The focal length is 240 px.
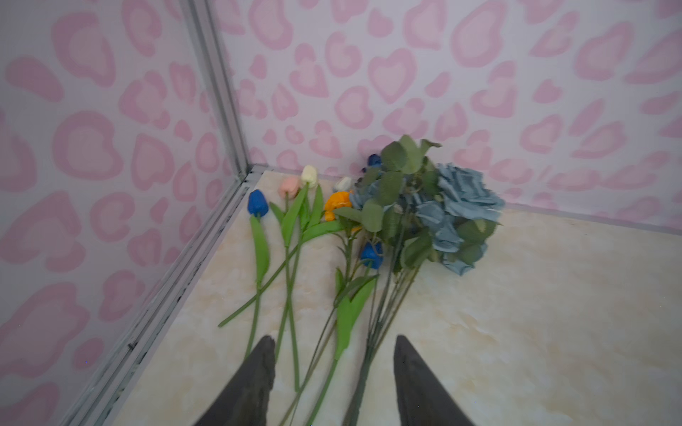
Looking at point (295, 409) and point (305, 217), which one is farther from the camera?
point (305, 217)

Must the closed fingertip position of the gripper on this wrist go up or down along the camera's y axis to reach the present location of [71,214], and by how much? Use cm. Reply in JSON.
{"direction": "up", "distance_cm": 4.9}

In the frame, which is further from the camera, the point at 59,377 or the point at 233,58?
the point at 233,58

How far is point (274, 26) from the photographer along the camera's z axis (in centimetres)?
36.7

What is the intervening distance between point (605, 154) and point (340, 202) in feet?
1.461

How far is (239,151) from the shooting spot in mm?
510

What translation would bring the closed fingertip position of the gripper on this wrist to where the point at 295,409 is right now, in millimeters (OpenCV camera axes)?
(-38, 143, 156)

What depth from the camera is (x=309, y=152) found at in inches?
19.89

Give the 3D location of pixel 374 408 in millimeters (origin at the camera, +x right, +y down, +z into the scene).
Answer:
(46, 195, 253)

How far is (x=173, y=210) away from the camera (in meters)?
0.392

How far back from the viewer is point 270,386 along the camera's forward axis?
8.7 centimetres

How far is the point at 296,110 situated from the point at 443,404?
0.460 m

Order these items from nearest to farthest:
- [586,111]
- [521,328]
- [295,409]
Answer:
[295,409]
[521,328]
[586,111]

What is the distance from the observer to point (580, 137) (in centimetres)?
38.4

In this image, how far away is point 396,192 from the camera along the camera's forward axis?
0.966 feet

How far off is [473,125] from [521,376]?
34.2cm

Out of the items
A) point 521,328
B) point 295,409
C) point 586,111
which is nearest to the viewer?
point 295,409

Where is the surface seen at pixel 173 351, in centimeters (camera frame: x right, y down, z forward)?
(-18.8, 15.5, 28.3)

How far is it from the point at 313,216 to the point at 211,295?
0.186m

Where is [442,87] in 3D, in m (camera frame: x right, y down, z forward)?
(0.174, -0.186, 0.376)

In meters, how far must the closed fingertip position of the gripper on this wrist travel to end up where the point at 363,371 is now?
0.205

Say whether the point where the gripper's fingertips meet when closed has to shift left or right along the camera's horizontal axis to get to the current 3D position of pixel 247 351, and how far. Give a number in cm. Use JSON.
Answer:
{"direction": "left", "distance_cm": 10.0}

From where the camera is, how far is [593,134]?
377 millimetres

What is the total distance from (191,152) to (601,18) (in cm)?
60.0

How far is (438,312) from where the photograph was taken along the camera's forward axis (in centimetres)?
32.1

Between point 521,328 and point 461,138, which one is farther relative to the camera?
point 461,138
